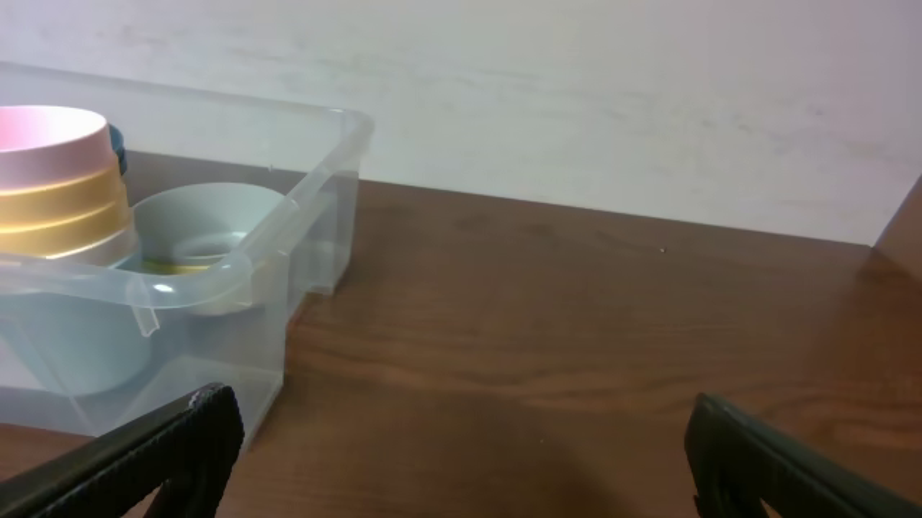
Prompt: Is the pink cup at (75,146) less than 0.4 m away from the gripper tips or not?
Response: yes

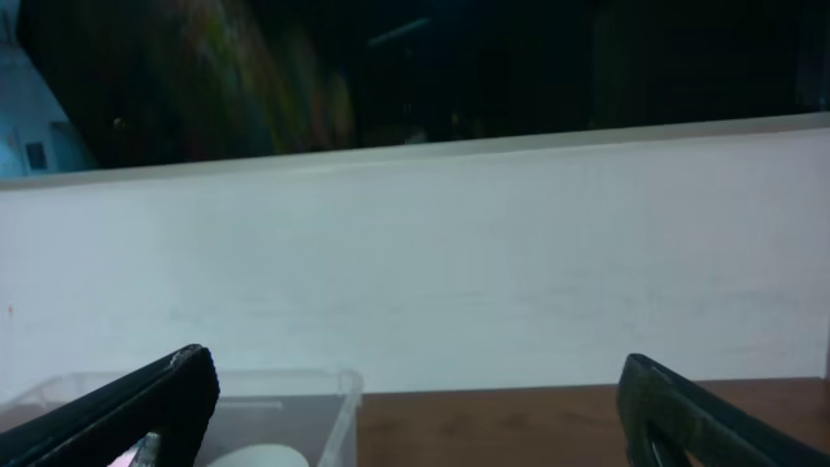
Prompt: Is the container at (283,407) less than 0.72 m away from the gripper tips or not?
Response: yes

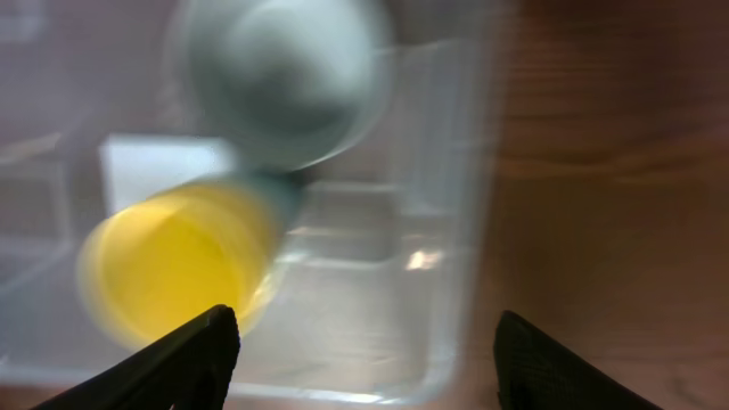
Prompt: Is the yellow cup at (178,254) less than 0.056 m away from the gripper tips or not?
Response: no

